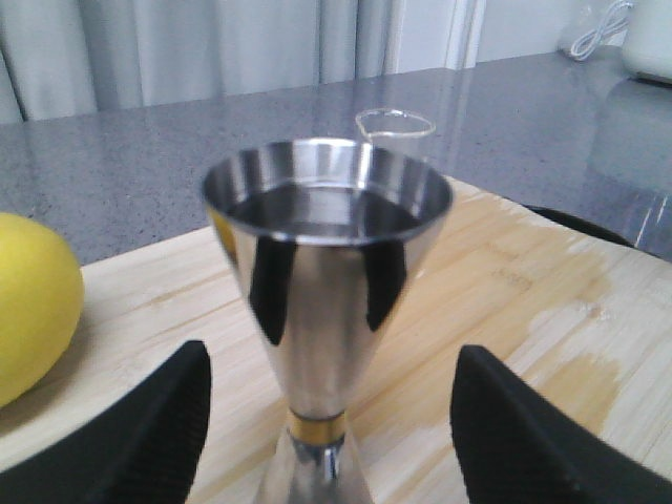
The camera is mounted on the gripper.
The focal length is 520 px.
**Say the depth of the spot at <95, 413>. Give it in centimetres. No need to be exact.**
18

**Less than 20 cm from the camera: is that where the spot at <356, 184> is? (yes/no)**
Yes

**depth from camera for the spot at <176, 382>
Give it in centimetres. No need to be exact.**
9

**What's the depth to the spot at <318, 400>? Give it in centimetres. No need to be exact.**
11

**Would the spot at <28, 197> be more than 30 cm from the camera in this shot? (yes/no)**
Yes

